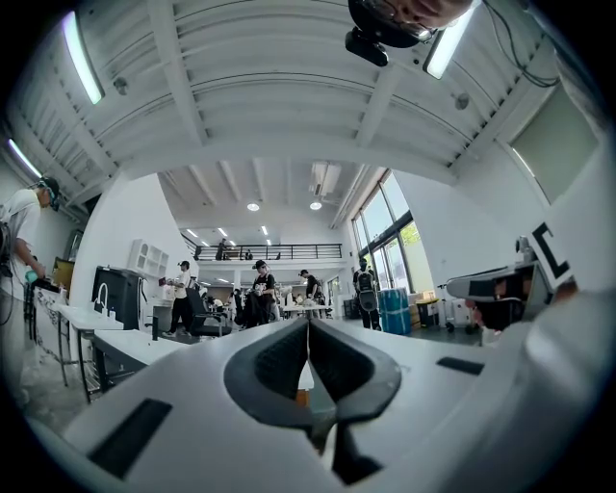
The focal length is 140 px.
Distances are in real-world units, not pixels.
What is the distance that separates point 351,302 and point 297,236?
4243 millimetres

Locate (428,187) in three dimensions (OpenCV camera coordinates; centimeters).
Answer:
(269.7, -131.2, 253.0)

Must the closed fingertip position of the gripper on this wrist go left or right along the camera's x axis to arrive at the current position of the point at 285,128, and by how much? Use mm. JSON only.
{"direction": "left", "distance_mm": 266}

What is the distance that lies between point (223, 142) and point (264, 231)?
20.547 ft

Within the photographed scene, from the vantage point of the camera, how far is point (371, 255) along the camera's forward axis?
18.459 ft

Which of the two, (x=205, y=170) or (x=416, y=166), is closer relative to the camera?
(x=416, y=166)

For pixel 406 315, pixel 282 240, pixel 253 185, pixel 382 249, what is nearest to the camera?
pixel 406 315

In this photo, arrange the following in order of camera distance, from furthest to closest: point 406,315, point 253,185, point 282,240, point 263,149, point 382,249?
point 282,240 > point 253,185 > point 382,249 > point 406,315 > point 263,149

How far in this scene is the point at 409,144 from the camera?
5.205ft

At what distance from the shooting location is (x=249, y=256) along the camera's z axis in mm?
7238

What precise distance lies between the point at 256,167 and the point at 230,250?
4498 millimetres

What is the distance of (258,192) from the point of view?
666.3cm

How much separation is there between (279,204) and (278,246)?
225.3 centimetres

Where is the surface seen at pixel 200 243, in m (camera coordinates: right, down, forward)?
(-5.816, -0.184, 6.951)

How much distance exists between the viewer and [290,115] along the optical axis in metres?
1.304

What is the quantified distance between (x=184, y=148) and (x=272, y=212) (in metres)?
6.081

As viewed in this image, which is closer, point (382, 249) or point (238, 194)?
point (382, 249)

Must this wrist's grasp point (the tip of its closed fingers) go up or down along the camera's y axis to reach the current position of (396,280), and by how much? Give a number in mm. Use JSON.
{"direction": "down", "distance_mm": 1051}

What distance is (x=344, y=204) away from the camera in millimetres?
6518

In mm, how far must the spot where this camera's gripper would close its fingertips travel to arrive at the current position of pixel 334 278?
8728

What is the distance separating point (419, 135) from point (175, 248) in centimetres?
613.6

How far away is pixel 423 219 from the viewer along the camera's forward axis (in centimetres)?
278.2

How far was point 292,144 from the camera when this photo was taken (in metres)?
1.487

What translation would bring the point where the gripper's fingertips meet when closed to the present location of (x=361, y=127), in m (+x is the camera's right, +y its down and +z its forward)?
(0.651, -1.491, 1.296)

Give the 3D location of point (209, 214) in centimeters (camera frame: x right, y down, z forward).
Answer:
(-510.4, -169.3, 670.8)

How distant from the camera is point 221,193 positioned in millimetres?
6360
